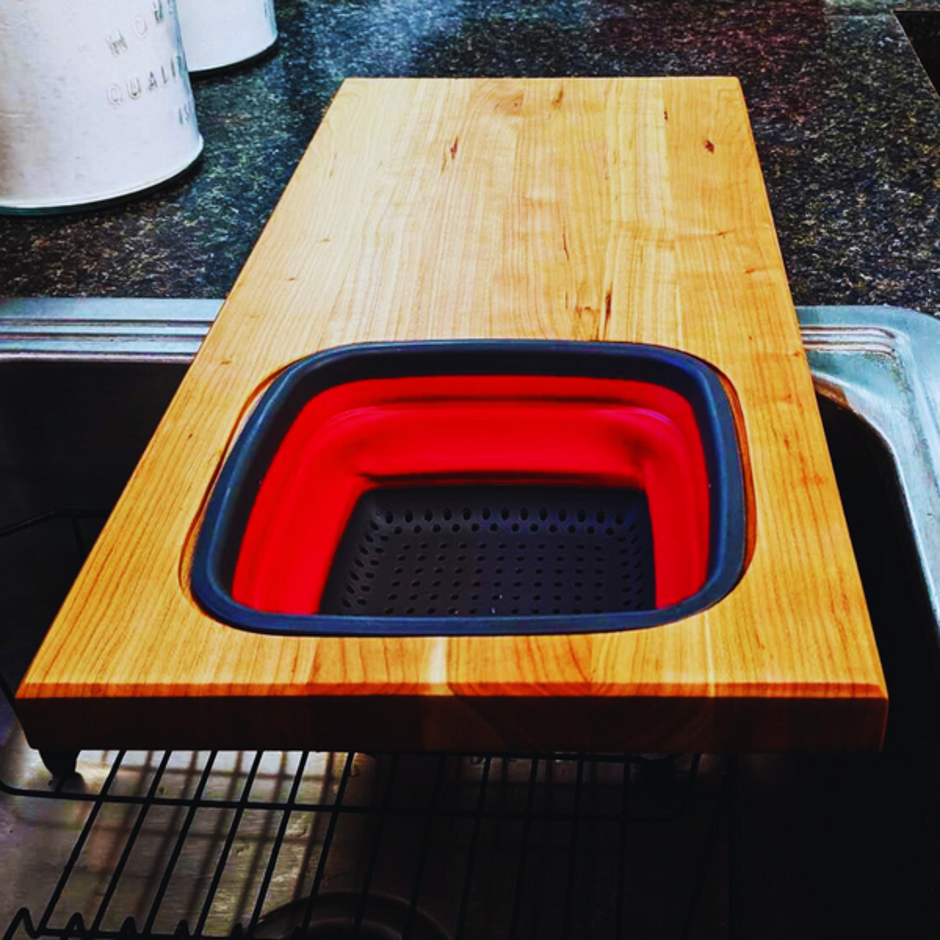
Q1. Give an estimate of the overall length of the collapsible colander at 480,495.
A1. 23.8 centimeters

Q2. What's your best estimate of how long the perforated colander bottom at 492,552 is?
A2. 14.4 centimeters

Q3. Give me the range from the camera to the perforated colander bottom at 492,552.
A3. 81.2 centimeters

